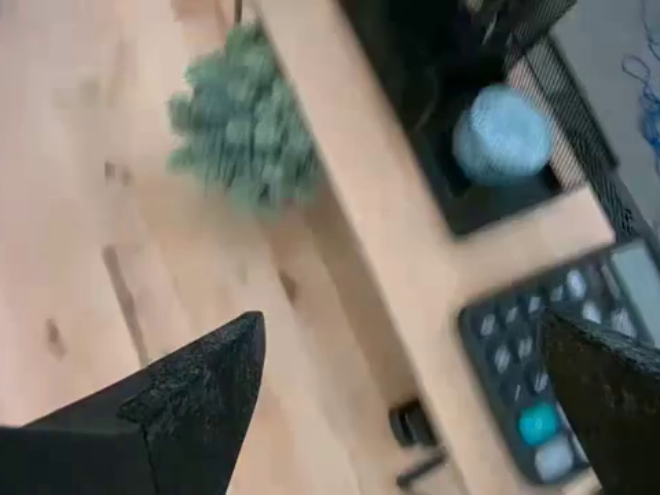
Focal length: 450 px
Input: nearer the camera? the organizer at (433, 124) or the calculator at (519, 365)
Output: The calculator.
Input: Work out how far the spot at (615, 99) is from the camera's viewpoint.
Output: 1560 millimeters.
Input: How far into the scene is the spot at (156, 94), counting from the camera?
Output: 433 millimeters.
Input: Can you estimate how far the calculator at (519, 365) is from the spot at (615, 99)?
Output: 1715 millimeters.
